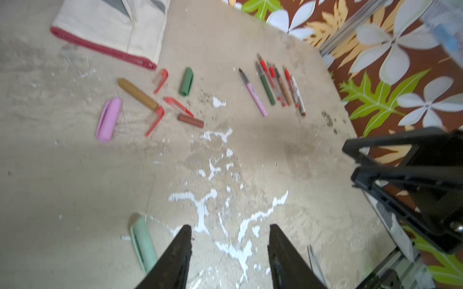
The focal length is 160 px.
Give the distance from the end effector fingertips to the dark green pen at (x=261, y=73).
39.3 centimetres

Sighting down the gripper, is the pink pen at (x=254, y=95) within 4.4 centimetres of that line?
no

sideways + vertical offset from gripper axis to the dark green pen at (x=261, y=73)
right by 7.9 centimetres, up by 4.9 centimetres

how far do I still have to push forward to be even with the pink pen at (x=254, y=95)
31.2 centimetres

